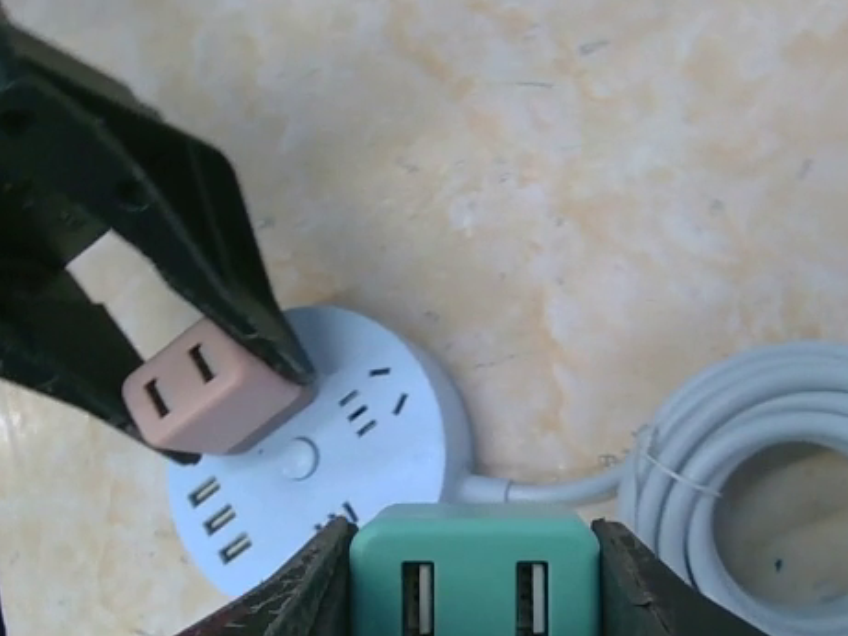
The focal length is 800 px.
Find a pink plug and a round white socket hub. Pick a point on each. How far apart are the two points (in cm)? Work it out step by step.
Pink plug: at (206, 399), depth ~ 23.2 cm
Round white socket hub: at (374, 447), depth ~ 26.5 cm
Offset across the image ~ 4.6 cm
Depth offset = 26.5 - 23.2 = 3.3 cm
Straight-line distance = sqrt(offset across the image**2 + depth offset**2) = sqrt(4.6**2 + 3.3**2) = 5.7 cm
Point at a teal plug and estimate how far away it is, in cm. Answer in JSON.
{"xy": [471, 574], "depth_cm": 12.3}
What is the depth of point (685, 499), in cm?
22.4
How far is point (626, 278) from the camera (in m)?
0.279
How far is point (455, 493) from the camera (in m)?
0.270
